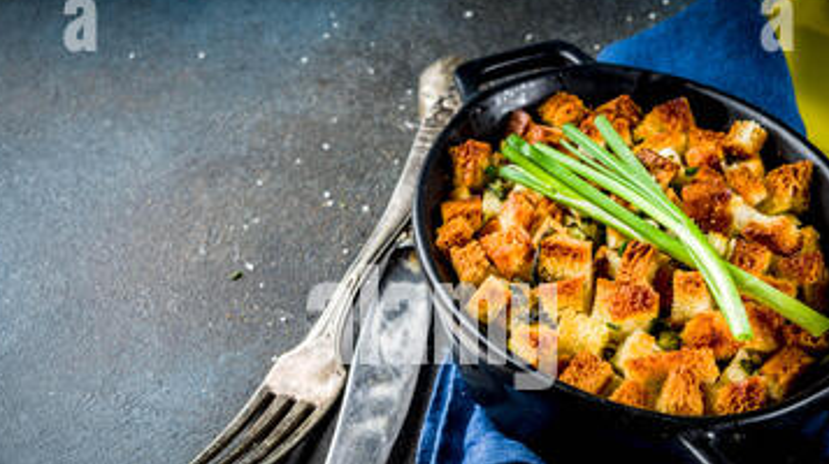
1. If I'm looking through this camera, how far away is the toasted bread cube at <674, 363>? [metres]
Roughly 0.414 metres from the viewpoint.
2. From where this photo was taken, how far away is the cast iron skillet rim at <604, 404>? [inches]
Somewhere near 15.1 inches.
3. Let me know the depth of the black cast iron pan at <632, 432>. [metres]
Around 0.391 metres.
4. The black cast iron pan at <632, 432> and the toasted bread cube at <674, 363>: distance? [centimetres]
I get 3.8 centimetres.
